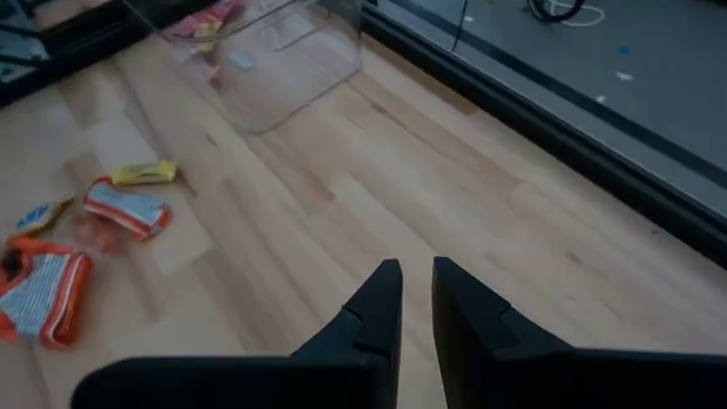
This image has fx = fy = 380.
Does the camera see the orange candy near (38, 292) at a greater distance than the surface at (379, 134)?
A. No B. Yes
A.
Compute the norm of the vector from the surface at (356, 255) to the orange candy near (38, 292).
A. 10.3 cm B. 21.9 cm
B.
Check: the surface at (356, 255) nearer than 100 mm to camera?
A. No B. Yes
A.
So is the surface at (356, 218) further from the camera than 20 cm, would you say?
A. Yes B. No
A.
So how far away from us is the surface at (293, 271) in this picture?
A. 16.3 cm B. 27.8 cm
B.
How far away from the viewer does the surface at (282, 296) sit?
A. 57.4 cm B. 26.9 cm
B.
